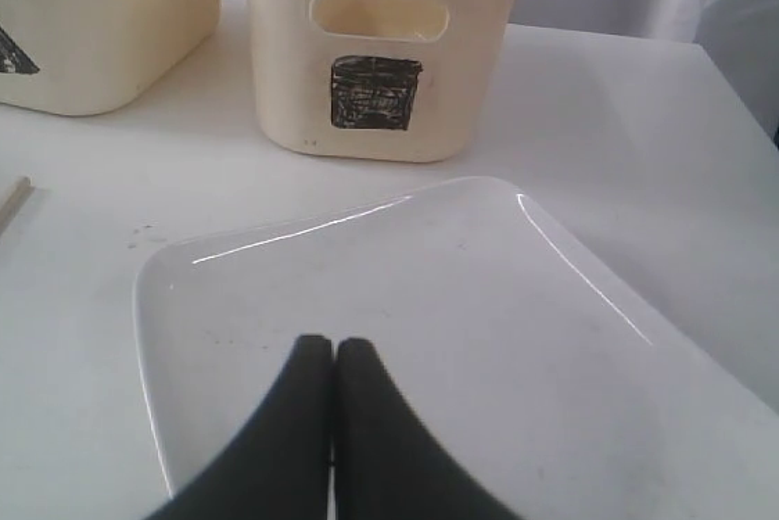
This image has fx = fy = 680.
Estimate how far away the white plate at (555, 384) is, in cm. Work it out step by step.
True span ~ 29.9 cm
Edge pixels: (135, 299), (766, 408)
Span in pixels = sqrt((766 - 135)**2 + (408 - 299)**2) = 640 px
Depth = focal length * true span / span in pixels = 680 * 29.9 / 640 = 31.8 cm
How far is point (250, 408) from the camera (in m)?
0.302
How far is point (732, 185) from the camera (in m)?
0.476
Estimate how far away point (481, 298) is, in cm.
36.5
